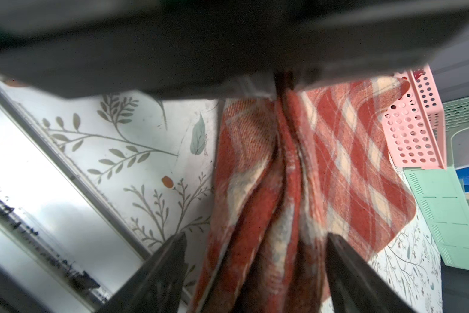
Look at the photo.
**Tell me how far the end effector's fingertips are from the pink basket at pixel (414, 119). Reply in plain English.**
Close to 0.424 meters.

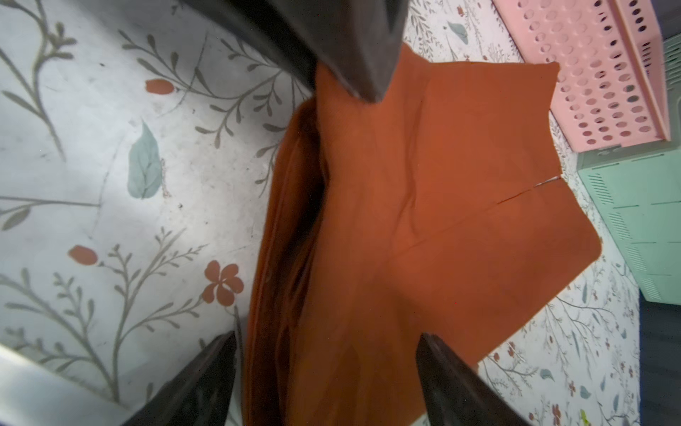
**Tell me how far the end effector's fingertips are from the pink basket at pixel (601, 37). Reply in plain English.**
Close to 0.408 meters.

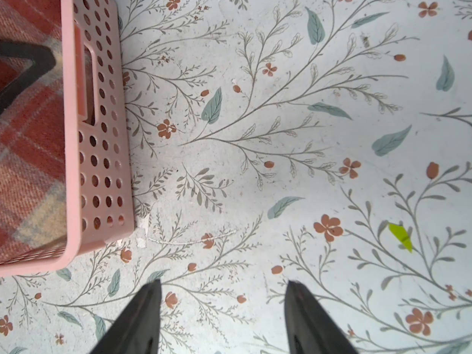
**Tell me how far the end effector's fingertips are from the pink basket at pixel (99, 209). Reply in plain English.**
Close to 0.134 meters.

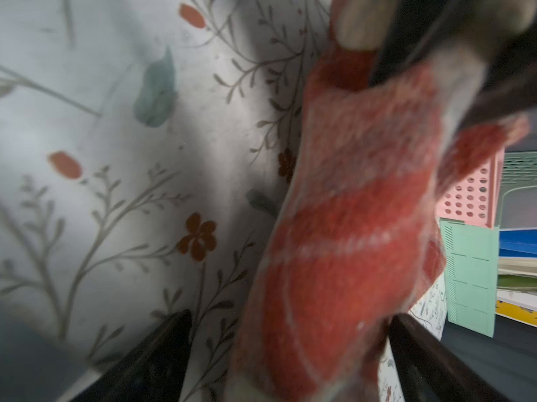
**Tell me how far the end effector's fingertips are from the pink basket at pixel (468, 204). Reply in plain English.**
Close to 0.415 meters.

